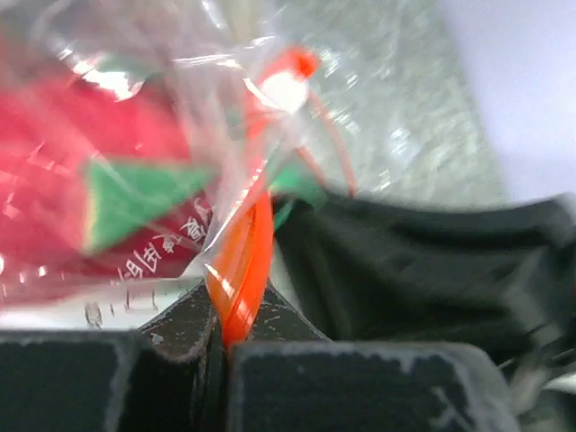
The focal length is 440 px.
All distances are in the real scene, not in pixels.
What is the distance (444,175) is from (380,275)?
0.52m

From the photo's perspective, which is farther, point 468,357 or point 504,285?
point 504,285

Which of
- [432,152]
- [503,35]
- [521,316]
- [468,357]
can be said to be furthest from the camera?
[503,35]

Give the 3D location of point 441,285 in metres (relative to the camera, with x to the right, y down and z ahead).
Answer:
(0.047, 0.021, 0.139)

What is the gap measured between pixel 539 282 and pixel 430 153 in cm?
52.2

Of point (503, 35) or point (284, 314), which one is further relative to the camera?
point (503, 35)

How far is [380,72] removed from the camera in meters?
0.60

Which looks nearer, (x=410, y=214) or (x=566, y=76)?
(x=410, y=214)

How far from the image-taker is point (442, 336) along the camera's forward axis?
0.14 m

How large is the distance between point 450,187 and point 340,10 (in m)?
0.29

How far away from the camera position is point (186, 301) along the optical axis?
0.343ft

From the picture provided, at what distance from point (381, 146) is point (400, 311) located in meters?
0.44

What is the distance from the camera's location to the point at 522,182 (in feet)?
2.41

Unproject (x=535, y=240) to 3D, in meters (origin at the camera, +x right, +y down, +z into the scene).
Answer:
(0.078, 0.008, 0.143)

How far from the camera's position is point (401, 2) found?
26.32 inches

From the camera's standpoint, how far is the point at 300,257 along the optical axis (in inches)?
7.27

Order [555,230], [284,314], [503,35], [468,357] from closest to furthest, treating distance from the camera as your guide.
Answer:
[468,357] < [284,314] < [555,230] < [503,35]

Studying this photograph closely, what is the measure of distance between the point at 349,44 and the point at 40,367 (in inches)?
23.41

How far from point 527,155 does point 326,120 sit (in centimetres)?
39.5

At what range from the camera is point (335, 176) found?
0.50 meters

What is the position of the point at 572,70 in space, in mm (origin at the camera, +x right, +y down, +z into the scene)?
(408, -210, 648)

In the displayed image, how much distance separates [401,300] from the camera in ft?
0.48

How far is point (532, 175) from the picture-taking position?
0.72 m
